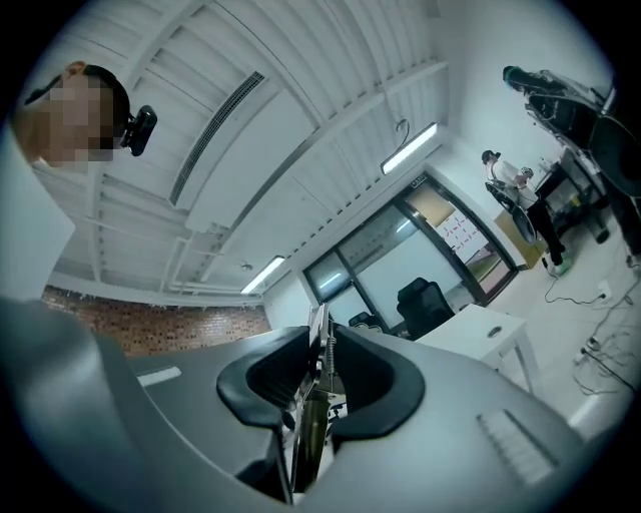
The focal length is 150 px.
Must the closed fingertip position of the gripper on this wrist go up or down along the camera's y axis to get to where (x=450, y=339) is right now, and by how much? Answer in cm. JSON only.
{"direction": "down", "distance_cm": 43.3}

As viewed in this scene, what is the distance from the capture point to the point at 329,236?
2.969m

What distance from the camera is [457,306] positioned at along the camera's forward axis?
1.925 metres

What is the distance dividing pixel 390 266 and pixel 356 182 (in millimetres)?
1614

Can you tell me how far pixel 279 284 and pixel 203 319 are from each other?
1757 millimetres

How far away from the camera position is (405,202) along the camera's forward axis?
2716mm

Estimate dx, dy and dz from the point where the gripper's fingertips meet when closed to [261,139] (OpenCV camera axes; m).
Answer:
(-0.497, -1.022, 0.944)

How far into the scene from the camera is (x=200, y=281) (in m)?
2.228

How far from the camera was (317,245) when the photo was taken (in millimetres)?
3048

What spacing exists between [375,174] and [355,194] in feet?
1.717

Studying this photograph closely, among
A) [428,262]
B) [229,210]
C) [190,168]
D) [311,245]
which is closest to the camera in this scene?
[190,168]

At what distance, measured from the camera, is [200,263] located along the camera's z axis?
212.8 cm

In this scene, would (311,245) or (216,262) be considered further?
(311,245)

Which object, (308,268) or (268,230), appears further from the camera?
(308,268)

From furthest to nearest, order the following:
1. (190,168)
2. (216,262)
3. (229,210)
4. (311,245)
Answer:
(311,245)
(216,262)
(229,210)
(190,168)

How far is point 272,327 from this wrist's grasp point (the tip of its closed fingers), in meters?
3.757

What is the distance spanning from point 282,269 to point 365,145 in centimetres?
285.0

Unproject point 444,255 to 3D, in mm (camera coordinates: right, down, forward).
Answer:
(2112, 29, 2190)

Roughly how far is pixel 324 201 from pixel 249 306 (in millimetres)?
2827

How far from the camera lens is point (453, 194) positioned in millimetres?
2236

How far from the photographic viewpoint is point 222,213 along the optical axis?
1.399 metres

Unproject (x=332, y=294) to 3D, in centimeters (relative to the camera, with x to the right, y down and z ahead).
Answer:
(21.8, 83.0, 308.6)

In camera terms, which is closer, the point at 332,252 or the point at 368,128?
the point at 368,128

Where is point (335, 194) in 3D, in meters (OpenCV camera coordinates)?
(0.228, -1.010, 2.463)

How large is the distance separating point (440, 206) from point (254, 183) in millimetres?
3064

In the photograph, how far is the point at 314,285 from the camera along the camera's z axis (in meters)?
3.356

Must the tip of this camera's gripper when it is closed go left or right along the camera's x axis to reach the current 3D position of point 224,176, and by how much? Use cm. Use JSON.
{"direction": "left", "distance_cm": 86.3}
